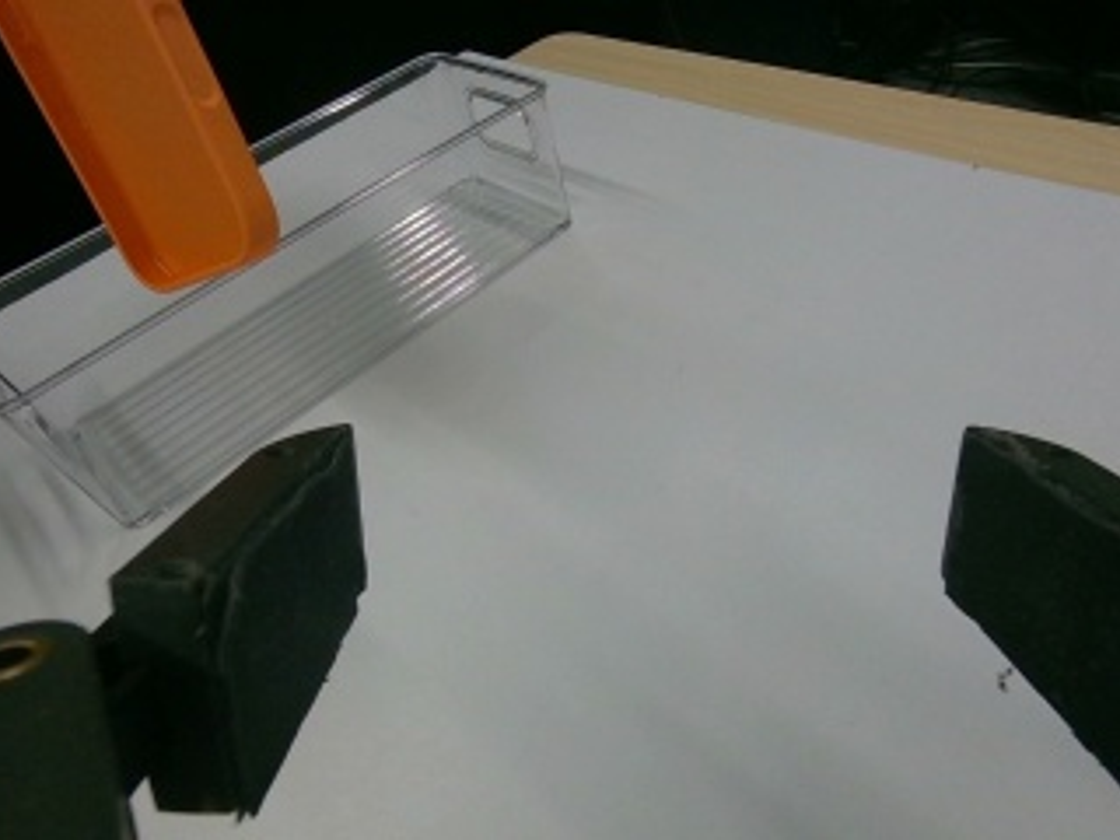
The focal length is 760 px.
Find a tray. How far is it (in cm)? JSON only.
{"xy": [141, 379], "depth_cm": 36.9}
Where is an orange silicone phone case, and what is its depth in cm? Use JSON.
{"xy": [106, 54], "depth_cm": 21.3}
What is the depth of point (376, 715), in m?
0.229
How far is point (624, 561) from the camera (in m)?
0.250
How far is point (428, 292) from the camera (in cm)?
37.5
